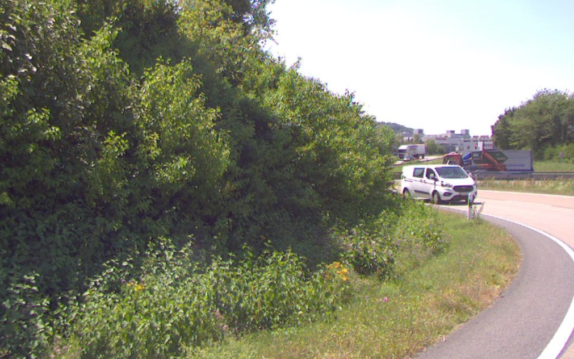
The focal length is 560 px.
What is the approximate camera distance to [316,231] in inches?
436

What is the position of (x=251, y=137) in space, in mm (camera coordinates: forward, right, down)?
(12568, -801, -898)

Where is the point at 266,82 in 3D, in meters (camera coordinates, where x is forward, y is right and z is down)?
(18.68, -0.70, -3.08)

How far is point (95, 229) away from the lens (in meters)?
7.17

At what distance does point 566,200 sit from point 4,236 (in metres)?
29.0

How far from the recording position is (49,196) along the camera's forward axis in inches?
267

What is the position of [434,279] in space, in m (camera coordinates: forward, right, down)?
(9.23, 2.20, 1.47)

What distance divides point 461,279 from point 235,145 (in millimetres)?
4267

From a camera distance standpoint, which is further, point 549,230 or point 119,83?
point 549,230

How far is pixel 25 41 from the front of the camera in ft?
21.9

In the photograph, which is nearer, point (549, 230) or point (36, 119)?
point (36, 119)

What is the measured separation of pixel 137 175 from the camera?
8.19 metres

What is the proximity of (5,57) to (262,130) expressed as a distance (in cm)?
678

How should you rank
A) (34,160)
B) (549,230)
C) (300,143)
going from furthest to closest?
(549,230) → (300,143) → (34,160)

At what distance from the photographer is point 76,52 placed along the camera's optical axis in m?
8.45

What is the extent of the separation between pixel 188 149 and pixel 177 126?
2.41 ft

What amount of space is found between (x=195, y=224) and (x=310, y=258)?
193cm

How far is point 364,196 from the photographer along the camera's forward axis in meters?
16.2

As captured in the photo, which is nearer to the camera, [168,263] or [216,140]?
[168,263]

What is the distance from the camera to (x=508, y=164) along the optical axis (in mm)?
70479

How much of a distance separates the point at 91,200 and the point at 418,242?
7785 mm

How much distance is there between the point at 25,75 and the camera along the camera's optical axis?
7647mm

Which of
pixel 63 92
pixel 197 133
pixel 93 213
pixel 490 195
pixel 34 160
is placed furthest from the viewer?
pixel 490 195
